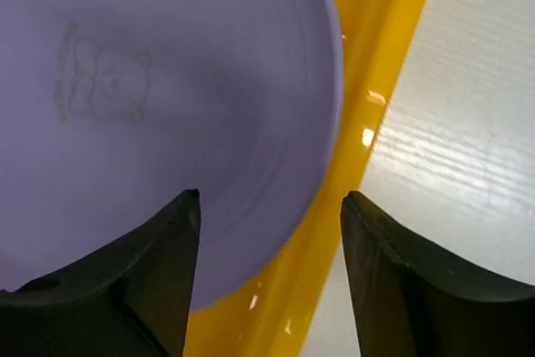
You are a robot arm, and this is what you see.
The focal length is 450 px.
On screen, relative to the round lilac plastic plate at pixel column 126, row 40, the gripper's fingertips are lower.
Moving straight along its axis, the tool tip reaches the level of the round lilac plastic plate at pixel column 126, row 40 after 8 cm.
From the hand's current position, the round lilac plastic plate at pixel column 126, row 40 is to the left.
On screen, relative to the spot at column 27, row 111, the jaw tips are lower.
